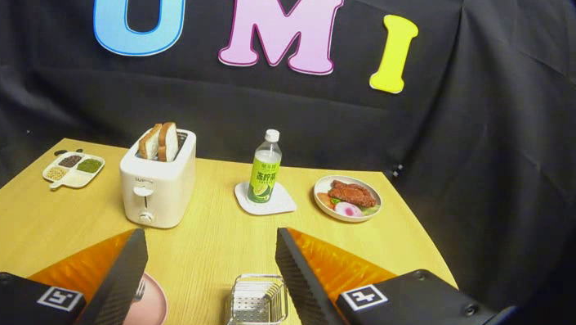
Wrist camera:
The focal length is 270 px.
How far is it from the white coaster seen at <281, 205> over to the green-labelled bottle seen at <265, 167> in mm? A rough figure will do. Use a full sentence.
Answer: The Euclidean distance from the white coaster seen at <281, 205> to the green-labelled bottle seen at <265, 167> measures 142 mm.
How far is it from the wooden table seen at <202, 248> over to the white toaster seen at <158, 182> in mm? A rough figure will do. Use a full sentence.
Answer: The Euclidean distance from the wooden table seen at <202, 248> to the white toaster seen at <158, 182> measures 182 mm.
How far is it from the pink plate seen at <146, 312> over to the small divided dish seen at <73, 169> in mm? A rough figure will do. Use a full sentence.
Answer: The Euclidean distance from the pink plate seen at <146, 312> to the small divided dish seen at <73, 169> measures 553 mm.
